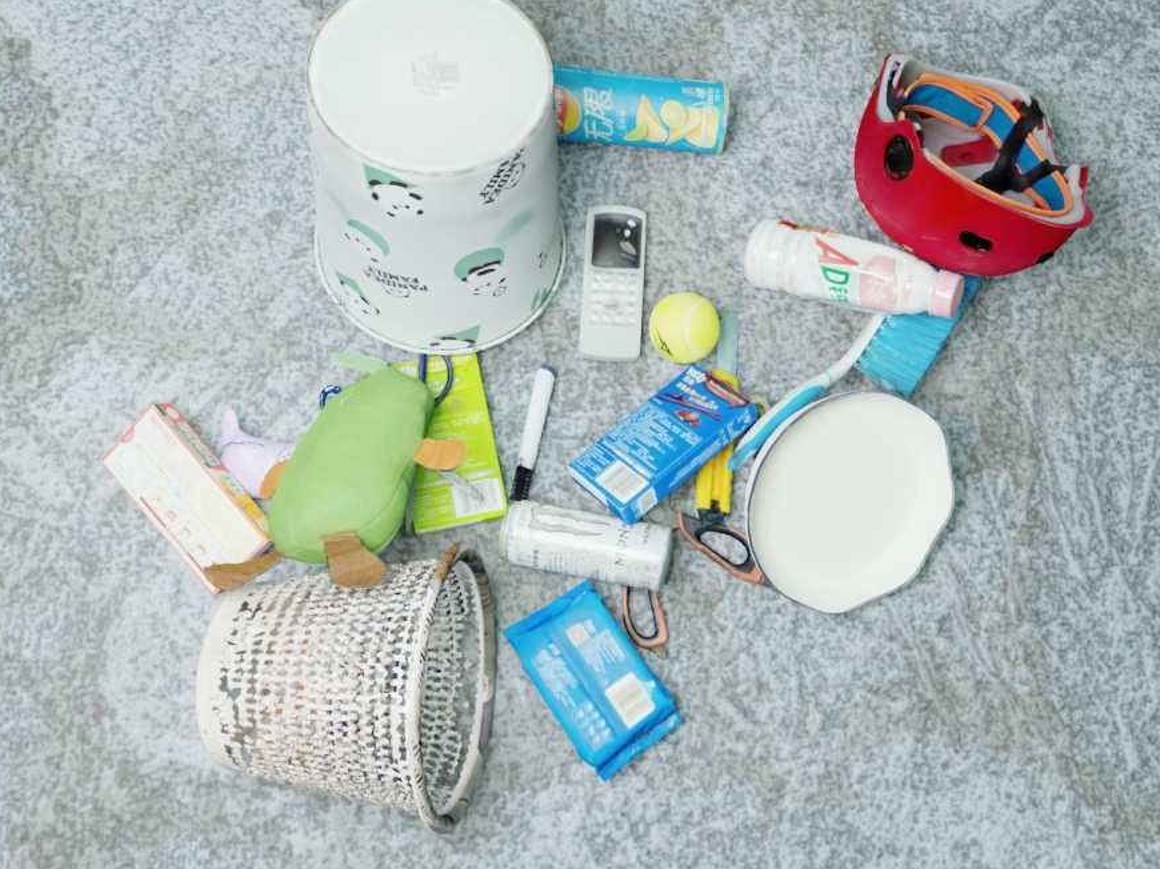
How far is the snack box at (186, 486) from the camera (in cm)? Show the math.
Edge pixels: (134, 423), (248, 561)
Real size across the view ≈ 15.4 cm
Apparent size = √((248 − 134)² + (561 − 423)²) = 179 px
Focal length ≈ 1220 px
Distance from the camera = focal length × real size / apparent size = 1220 × 15.4 / 179 = 105.0 cm
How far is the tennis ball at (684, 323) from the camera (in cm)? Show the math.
Edge pixels: (684, 291), (684, 364)
Real size across the view ≈ 6.7 cm
Apparent size = 364 − 291 = 73 px
Distance from the camera = focal length × real size / apparent size = 1220 × 6.7 / 73 = 112.0 cm
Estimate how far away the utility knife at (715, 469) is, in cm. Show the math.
Edge pixels: (734, 311), (710, 520)
Real size across the view ≈ 19.5 cm
Apparent size = √((734 − 710)² + (520 − 311)²) = 210 px
Distance from the camera = focal length × real size / apparent size = 1220 × 19.5 / 210 = 113.3 cm
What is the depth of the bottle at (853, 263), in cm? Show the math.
Edge pixels: (745, 249), (963, 296)
Real size across the view ≈ 20.5 cm
Apparent size = √((963 − 745)² + (296 − 249)²) = 223 px
Distance from the camera = focal length × real size / apparent size = 1220 × 20.5 / 223 = 112.2 cm
